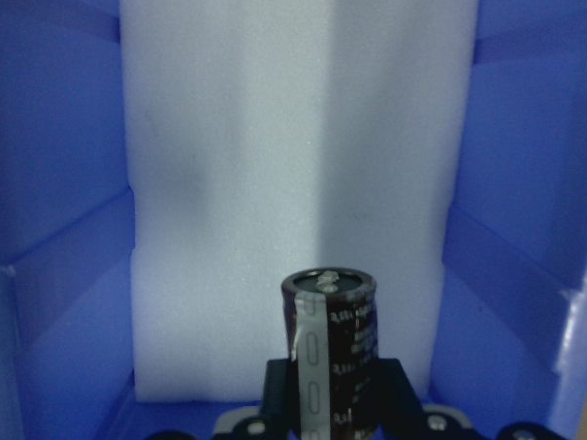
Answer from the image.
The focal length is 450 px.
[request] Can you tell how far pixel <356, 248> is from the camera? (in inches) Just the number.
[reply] 10.5
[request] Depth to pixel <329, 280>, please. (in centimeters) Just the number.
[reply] 15.2
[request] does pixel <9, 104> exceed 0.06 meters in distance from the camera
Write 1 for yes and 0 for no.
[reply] 1
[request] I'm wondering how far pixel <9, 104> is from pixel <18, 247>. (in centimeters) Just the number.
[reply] 5.0
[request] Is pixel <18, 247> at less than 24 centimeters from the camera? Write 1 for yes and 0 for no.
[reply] 1
